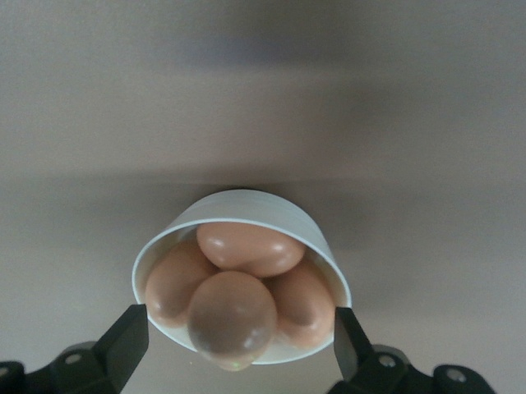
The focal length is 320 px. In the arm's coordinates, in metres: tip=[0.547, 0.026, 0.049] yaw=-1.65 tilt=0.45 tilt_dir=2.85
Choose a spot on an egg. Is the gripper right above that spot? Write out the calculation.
Egg: at (232, 318)
Going straight down, the gripper lands at: (244, 313)
Error right in the picture ≈ -0.002 m
Error up in the picture ≈ 0.017 m
Picture right, in the arm's axes = (cos(yaw), sin(yaw)) = (cos(-1.65), sin(-1.65)) = (-0.079, -0.997)
Picture up, in the arm's axes = (-sin(yaw), cos(yaw)) = (0.997, -0.079)
Move = error right × picture right + error up × picture up = -0.002 × (-0.079, -0.997) + 0.017 × (0.997, -0.079) = (0.017, 0.001) m
Goal = tip + move = (0.547, 0.026) + (0.017, 0.001) = (0.564, 0.027) m
Distance to move = √(0.017² + 0.001²) = 0.017 m
Lined up (within 0.02 m)? 0.017 < 0.02, so yes
